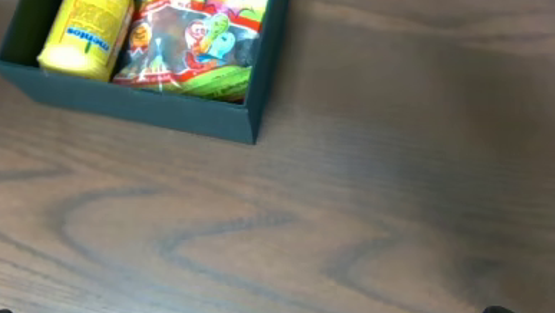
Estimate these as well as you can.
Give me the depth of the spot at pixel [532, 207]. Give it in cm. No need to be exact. 38 cm
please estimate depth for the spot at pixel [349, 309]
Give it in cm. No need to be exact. 36 cm
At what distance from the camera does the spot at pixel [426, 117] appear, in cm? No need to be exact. 40 cm
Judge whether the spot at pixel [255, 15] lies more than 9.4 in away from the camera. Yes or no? Yes
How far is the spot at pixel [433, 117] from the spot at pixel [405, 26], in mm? 88 mm
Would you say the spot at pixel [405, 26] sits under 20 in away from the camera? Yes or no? Yes
